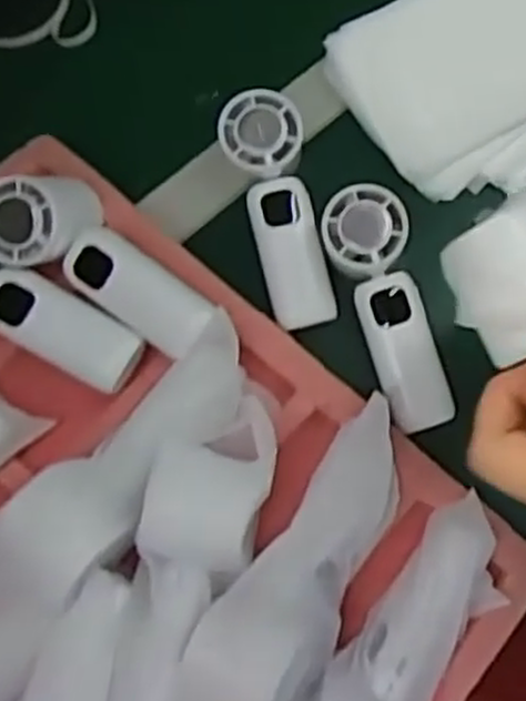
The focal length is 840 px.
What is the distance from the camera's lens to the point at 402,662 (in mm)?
466

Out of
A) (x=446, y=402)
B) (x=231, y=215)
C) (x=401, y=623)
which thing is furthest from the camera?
(x=231, y=215)

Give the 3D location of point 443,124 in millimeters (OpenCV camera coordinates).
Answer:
(131, -165, 586)

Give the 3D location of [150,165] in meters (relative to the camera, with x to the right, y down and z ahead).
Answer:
(-0.092, -0.155, 0.705)

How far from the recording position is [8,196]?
0.52 m

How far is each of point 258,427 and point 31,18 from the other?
0.38 m

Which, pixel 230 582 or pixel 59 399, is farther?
pixel 59 399

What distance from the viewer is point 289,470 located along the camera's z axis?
20.42 inches

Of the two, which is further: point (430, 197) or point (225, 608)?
point (430, 197)

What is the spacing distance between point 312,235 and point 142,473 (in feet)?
0.58

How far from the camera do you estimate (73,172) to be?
0.57 meters

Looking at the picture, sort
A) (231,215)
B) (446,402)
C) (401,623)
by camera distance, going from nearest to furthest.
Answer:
(401,623) < (446,402) < (231,215)

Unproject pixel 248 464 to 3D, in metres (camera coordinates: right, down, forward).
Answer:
(-0.006, 0.061, 0.485)

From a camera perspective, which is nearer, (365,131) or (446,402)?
(446,402)

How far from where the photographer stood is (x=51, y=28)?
24.50 inches

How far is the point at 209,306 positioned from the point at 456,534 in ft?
0.65

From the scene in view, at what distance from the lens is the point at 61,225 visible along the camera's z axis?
522 millimetres

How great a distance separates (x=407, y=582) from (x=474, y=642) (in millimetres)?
52

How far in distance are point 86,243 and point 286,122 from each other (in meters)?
0.15

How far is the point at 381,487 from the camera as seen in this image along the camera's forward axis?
49.1 centimetres

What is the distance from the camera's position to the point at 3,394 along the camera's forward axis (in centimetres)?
55.8

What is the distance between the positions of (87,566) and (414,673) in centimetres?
18.3

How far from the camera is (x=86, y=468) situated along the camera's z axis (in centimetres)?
49.6
